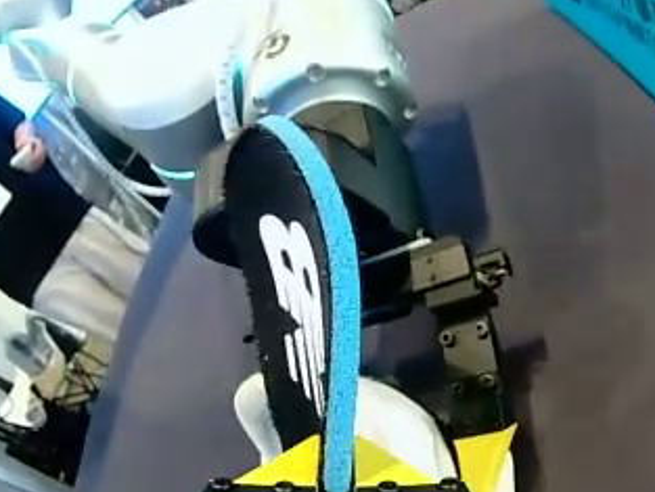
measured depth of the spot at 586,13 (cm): 29.7
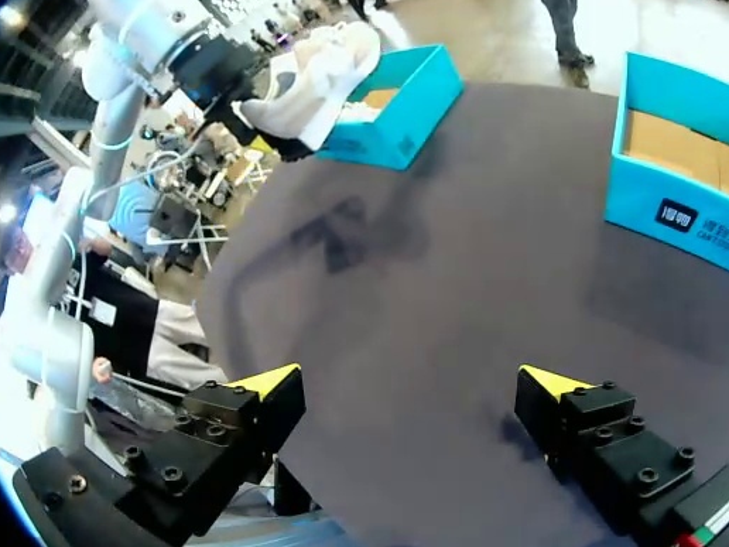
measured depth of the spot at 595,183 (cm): 35.6
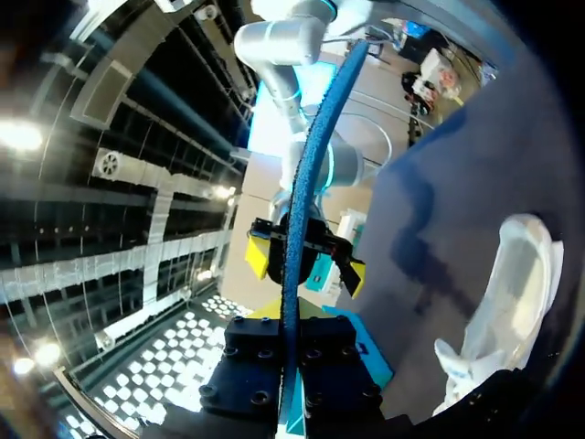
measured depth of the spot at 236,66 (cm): 528.5
